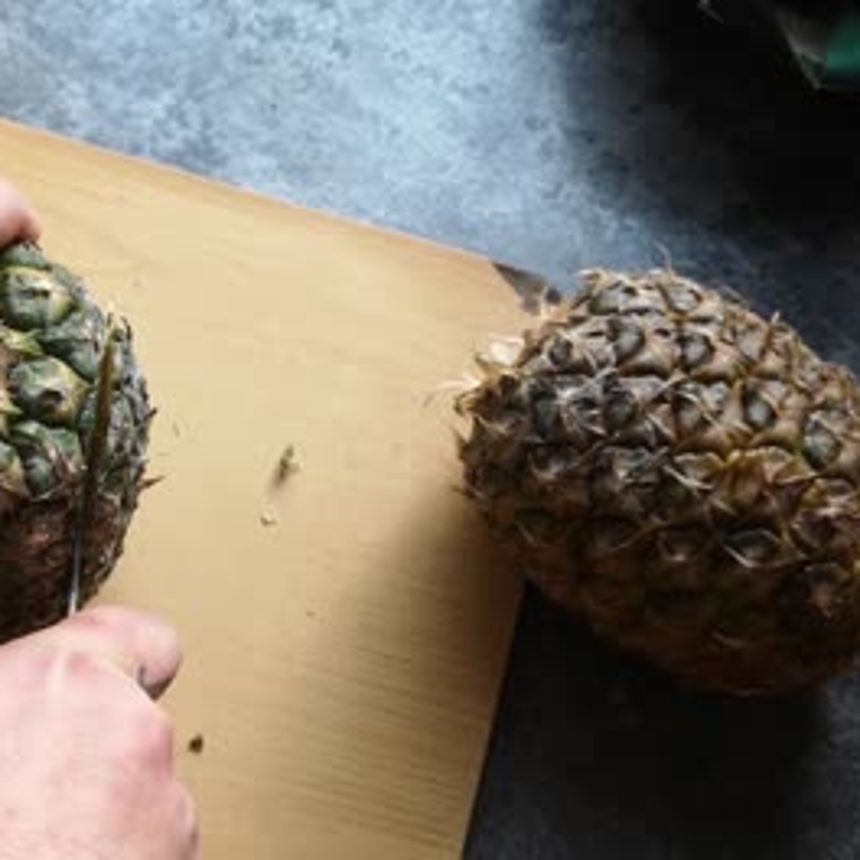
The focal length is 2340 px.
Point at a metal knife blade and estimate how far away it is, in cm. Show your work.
Pixel: (92, 464)
Edge pixels: (70, 614), (115, 320)
Size in pixels = sqrt((115 - 70)**2 + (614 - 320)**2) = 297 px
Physical size ~ 9.0 cm
Depth = focal length * physical size / size in pixels = 2340 * 9.0 / 297 = 70.9 cm
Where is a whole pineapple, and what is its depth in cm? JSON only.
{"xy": [698, 483], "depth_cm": 74.5}
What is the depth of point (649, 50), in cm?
94.0
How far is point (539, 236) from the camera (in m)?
0.913
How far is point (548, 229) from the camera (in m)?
0.914
